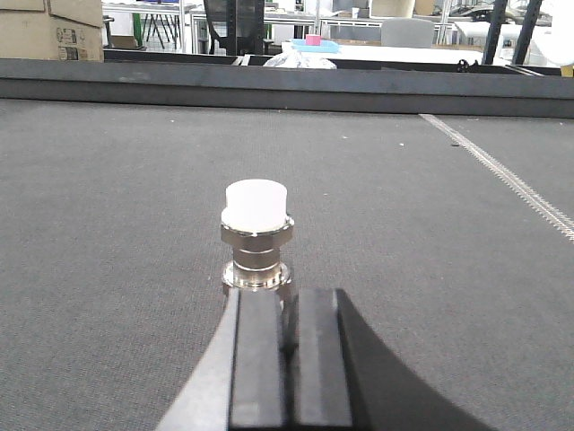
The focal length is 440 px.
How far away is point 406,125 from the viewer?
0.868 m

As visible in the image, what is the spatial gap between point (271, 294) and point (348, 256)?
301 millimetres

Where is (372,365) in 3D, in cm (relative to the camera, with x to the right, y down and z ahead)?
(1.6, 3.0, 8.2)

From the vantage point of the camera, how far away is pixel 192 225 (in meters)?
0.458

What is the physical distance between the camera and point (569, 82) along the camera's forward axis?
0.980 meters

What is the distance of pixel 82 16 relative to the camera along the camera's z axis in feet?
3.100

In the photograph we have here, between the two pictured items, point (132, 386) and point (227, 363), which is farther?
point (132, 386)

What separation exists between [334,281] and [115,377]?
17.4 centimetres

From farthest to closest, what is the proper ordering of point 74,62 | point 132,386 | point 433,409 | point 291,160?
point 74,62 → point 291,160 → point 132,386 → point 433,409

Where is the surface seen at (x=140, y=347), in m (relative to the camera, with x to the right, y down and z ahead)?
(-0.096, 0.097, 0.295)

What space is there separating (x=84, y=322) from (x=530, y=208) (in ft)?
1.587

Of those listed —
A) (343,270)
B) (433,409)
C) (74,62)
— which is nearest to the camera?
(433,409)

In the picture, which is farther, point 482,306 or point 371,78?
point 371,78

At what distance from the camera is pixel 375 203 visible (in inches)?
20.23

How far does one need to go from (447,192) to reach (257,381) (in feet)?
1.729

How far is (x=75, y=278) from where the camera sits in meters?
0.368

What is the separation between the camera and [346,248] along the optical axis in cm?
41.0

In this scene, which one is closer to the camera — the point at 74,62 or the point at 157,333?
the point at 157,333

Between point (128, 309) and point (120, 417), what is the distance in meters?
0.098

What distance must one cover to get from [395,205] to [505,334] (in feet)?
0.716

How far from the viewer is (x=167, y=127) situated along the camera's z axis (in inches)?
30.99

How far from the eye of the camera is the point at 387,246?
0.416 metres

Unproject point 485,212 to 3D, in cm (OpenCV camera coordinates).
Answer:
(22.8, 1.3, 51.0)
